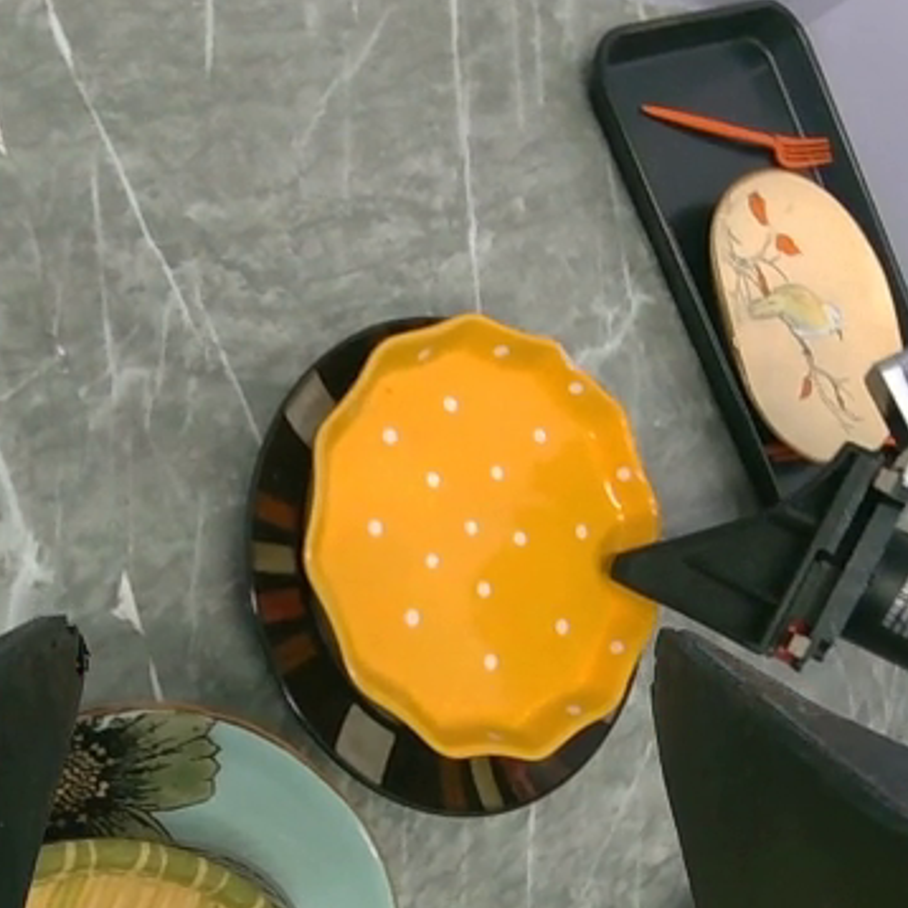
Measured left/right from the fingertips, the orange dotted plate at (x=478, y=483) sits 36 mm right.
From the lens, the orange dotted plate at (x=478, y=483) is about 452 mm away.
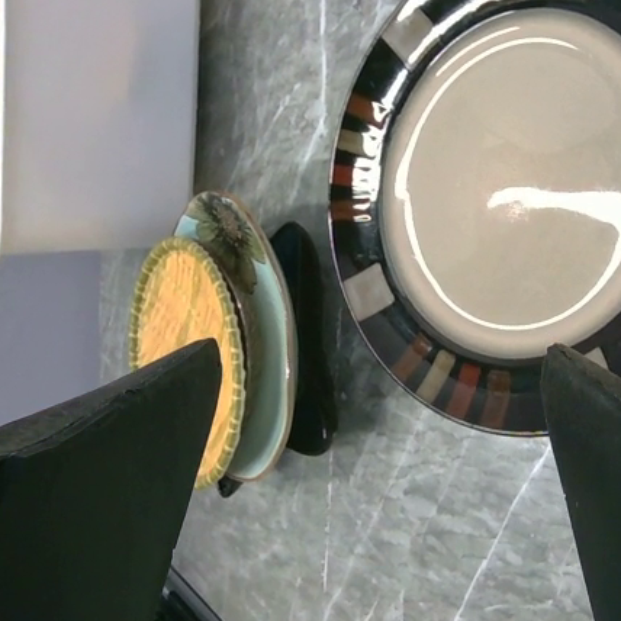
Measured left/right from the fingertips, the plate at (x=552, y=170) sits 73 mm right.
From the lens, the plate at (x=552, y=170) is about 253 mm away.
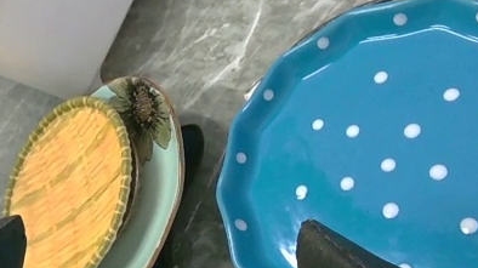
Measured left/right from the fingertips, the plate at (x=398, y=130) sits 129 mm right.
From the lens, the plate at (x=398, y=130) is about 262 mm away.
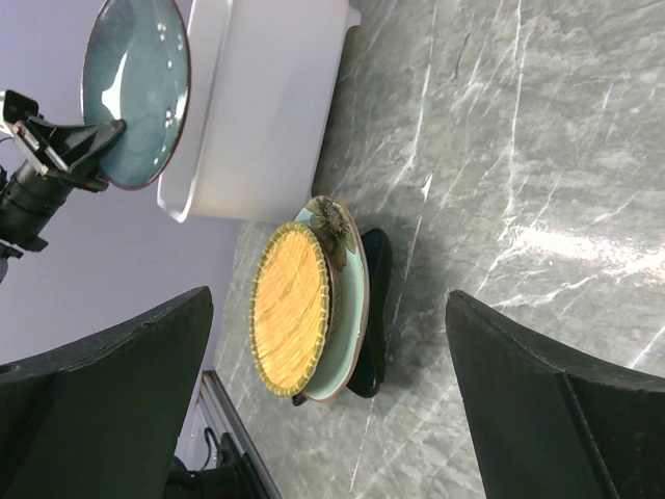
Measured left/right from the fingertips, the blue plate at (x=137, y=70) sits 222 mm left.
From the lens, the blue plate at (x=137, y=70) is about 448 mm away.
